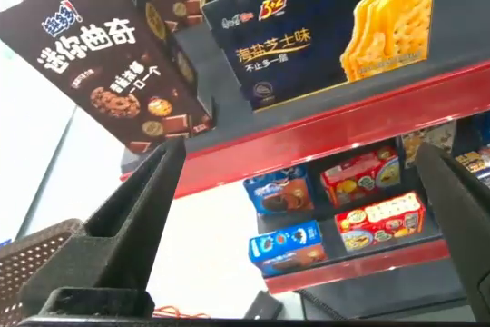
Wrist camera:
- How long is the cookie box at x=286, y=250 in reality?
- I'd put the cookie box at x=286, y=250 at 12.9 cm.
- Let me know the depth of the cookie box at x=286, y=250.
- The cookie box at x=286, y=250 sits about 50.5 cm away.
